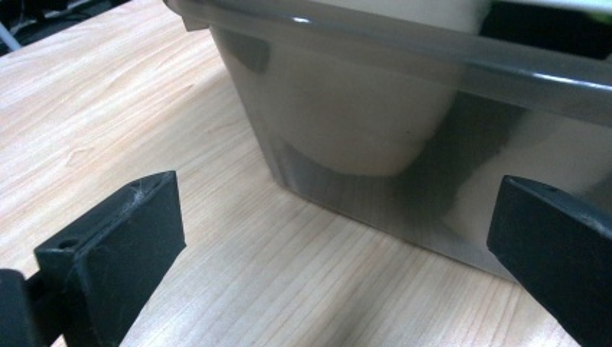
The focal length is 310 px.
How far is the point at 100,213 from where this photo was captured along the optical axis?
0.066m

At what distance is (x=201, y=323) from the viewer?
15.9 centimetres

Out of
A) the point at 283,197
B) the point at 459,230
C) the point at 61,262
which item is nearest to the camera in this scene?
the point at 61,262

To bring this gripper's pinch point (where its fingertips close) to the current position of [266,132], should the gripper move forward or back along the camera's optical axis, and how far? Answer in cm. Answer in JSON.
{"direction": "forward", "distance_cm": 5.0}

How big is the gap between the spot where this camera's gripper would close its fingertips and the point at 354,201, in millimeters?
59

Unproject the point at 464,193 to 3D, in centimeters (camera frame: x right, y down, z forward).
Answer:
(5.7, 0.7, 11.1)

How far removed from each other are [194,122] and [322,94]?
0.165 metres

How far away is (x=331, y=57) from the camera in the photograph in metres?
0.086

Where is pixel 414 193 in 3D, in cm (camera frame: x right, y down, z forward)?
(5.0, 0.9, 14.0)

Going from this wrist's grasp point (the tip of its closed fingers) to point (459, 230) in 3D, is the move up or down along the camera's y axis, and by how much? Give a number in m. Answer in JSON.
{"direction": "down", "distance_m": 0.019}

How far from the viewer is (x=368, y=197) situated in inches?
6.26

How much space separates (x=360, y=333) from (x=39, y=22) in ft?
6.752

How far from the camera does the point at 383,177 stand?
142 mm

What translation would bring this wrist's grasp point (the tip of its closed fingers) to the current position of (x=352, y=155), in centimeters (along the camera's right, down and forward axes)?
(1.1, -1.5, 2.8)

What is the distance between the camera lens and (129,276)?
6.6cm

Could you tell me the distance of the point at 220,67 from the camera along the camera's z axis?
0.924 ft

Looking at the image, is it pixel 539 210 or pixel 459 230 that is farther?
pixel 459 230

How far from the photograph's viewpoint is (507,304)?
0.156 meters

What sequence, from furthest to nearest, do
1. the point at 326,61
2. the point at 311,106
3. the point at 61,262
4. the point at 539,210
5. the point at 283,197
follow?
the point at 283,197 > the point at 311,106 > the point at 326,61 > the point at 539,210 > the point at 61,262

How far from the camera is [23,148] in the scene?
0.235 m

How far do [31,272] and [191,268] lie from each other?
94mm

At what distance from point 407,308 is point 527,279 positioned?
92 mm

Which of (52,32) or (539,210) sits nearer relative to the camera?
(539,210)

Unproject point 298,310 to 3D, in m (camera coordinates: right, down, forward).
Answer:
(-0.003, 0.070, 0.160)

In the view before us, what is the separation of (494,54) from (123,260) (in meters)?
0.092

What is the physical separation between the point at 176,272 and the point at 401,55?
16.1 cm

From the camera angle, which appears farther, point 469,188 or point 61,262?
point 469,188
